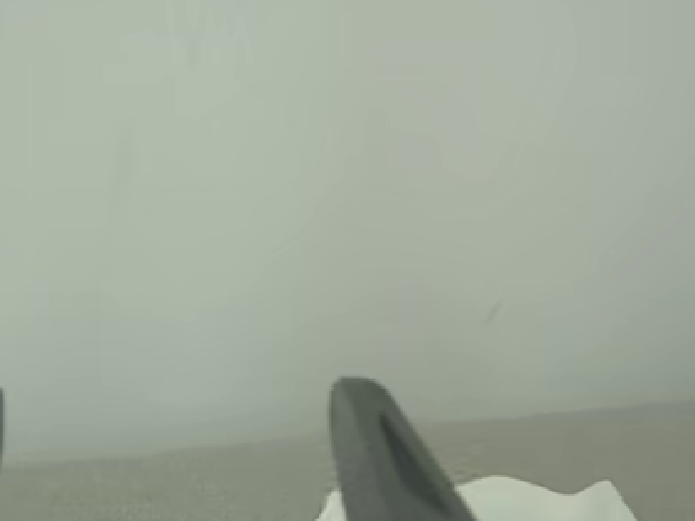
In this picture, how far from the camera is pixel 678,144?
646 millimetres

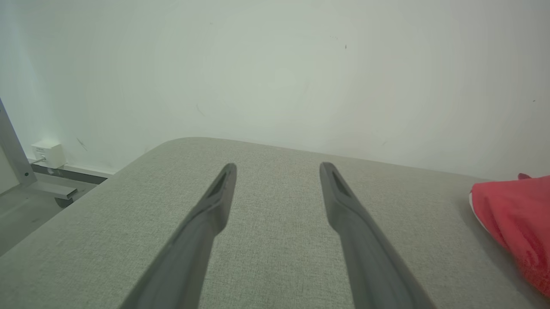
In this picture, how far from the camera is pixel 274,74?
584 millimetres

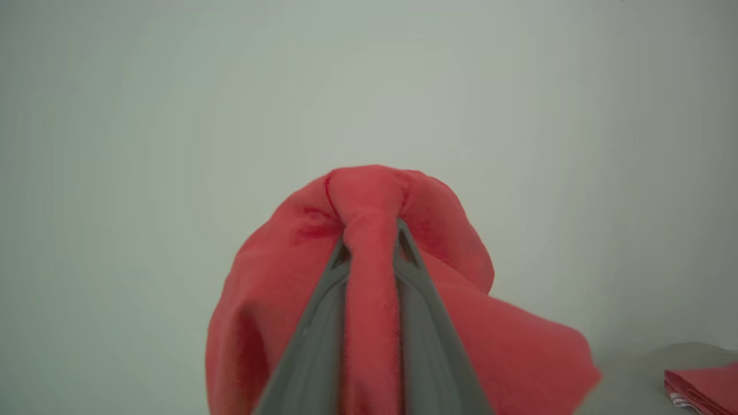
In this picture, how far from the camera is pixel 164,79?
350 millimetres

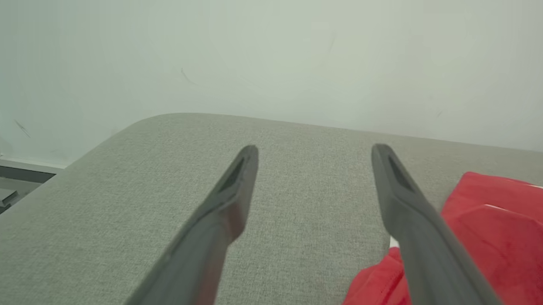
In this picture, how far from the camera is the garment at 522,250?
175 millimetres

